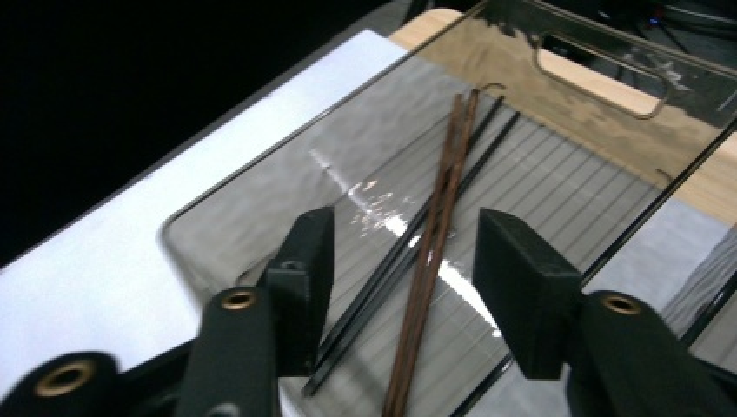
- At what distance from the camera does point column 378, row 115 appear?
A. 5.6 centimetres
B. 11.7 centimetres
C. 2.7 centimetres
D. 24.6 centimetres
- D
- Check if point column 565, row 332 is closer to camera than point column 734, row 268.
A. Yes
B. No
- A
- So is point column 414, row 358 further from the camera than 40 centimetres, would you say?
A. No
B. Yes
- A
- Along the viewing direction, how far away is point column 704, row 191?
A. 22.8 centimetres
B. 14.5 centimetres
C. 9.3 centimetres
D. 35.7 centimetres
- A
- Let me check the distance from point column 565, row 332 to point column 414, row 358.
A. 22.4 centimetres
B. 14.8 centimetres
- B
